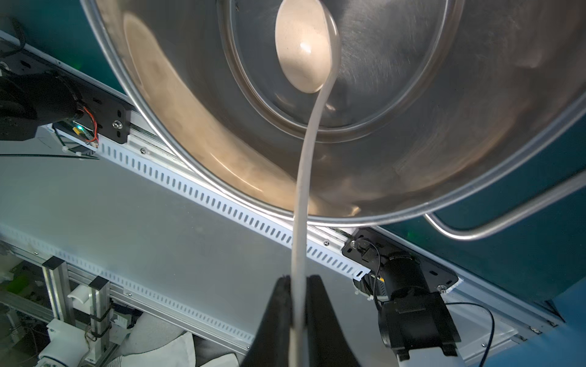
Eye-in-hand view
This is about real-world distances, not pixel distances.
- Distance between pixel column 91, row 194 and pixel column 129, row 17 please
No need to be exact.
- Straight line: 442 millimetres.
- What's the distance from my viewpoint to pixel column 91, row 194? No need to be exact.
- 416 millimetres, roughly.
- Is pixel column 129, row 17 set back farther from the camera than pixel column 96, row 217?
- nope
- Which is at less depth: pixel column 366, row 332 or pixel column 203, row 344?
- Closer: pixel column 366, row 332
- Pixel column 102, row 201 is how far from the camera? No need to be exact.
- Close to 419 millimetres.
- How far back from the lens is pixel column 132, row 289? No need to be exact.
- The depth is 549 millimetres.
- Give the 3D distance separating pixel column 366, row 332 and pixel column 132, row 289. No need to be exact.
- roughly 608 millimetres
